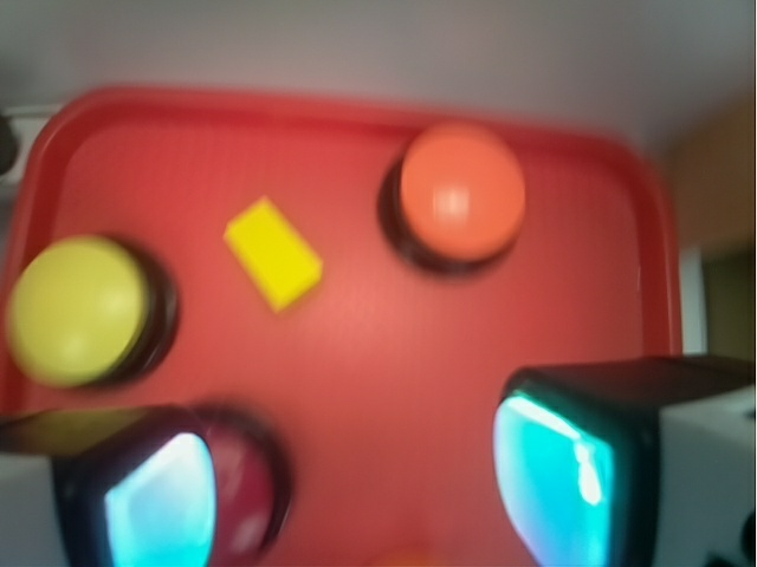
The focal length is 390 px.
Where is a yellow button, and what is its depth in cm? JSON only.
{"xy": [73, 311], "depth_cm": 18.9}
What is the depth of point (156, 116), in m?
0.239
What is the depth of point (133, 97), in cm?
23.3
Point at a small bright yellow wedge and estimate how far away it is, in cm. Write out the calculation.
Location: (273, 253)
Opposite edges: (243, 212), (304, 295)
Apparent size = √((304 − 243)² + (295 − 212)²) = 103 px
True size ≈ 6.1 cm
Distance = focal length × true size / apparent size = 390 × 6.1 / 103 = 23.1 cm
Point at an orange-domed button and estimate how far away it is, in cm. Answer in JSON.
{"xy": [463, 190], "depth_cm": 21.3}
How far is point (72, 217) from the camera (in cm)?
22.8
